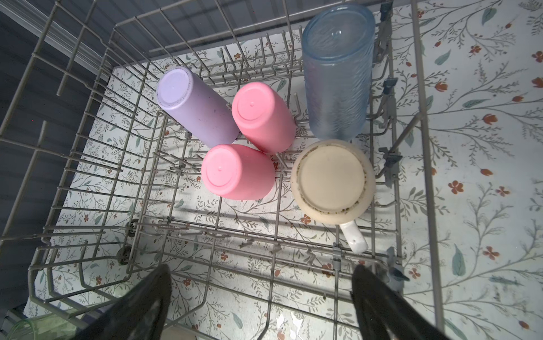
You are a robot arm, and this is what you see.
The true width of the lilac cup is 6.7cm.
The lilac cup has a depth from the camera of 25.9cm.
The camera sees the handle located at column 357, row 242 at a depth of 20.3cm.
